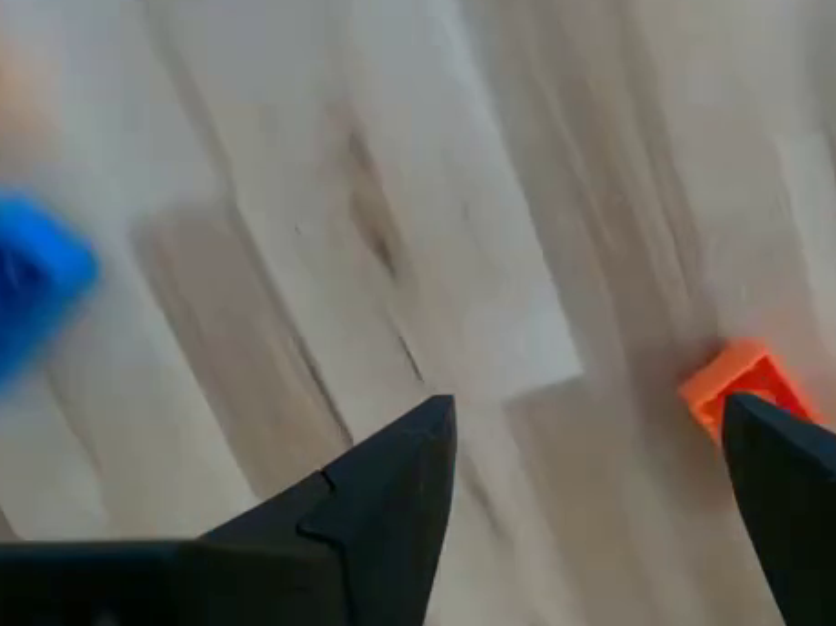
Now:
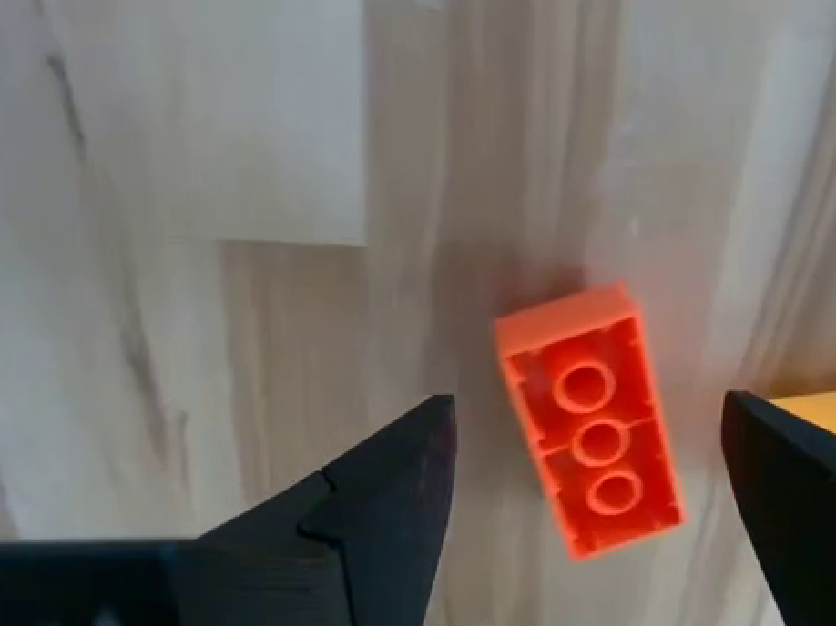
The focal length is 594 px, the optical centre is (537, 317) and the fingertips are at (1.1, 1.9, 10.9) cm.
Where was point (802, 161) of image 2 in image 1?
out of view
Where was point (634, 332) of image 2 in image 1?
[771, 363]
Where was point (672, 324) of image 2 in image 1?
[797, 347]
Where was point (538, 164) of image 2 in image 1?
[670, 283]
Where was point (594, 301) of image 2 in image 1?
[737, 353]
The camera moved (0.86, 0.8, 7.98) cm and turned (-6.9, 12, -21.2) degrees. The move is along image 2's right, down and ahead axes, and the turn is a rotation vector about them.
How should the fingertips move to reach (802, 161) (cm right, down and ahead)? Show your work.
Match in image 1: out of view, so can't triangulate
Estimated depth ≈ 14.9 cm
Right of the camera = (x − centre x) × depth ÷ focal length = (802 − 537) × 14.9 ÷ 594 = 6.6 cm
Down from the camera = (y − centre y) × depth ÷ focal length = (161 − 317) × 14.9 ÷ 594 = -3.9 cm
Offset = (right, down, depth) − fingertips = (6.6, -3.9, 14.9) − (1.1, 1.9, 10.9) = (5.5, -5.8, 4.0) cm
If I closed now, would that point be between the fingertips? no
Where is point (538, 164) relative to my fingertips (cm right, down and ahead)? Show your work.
Match in image 1: (670, 283)
Lens distortion: small
With the camera's turn undone = (670, 283) rotated by (6.9, -12, 21.2) degrees = (563, 241)
Disparity in y = 241 − 164 = 77 px
Pixels from centre = 241 − 317 = -76 px
Depth = (focal length × move down − pixels from centre × move ahead) ÷ disparity = (594 × 0.8 − (-76) × 7.98) ÷ 77 = (475.2 − (-606.48)) ÷ 77 = 1081.68 ÷ 77 = 14.0 cm
Right of the camera = (x − centre x) × depth ÷ focal length = (538 − 537) × 14.0 ÷ 594 = 0.0 cm
Down from the camera = (y − centre y) × depth ÷ focal length = (164 − 317) × 14.0 ÷ 594 = -3.6 cm
Offset = (right, down, depth) − fingertips = (0.0, -3.6, 14.0) − (1.1, 1.9, 10.9) = (-1.1, -5.5, 3.1) cm
If I closed now, would that point be between the fingertips? no
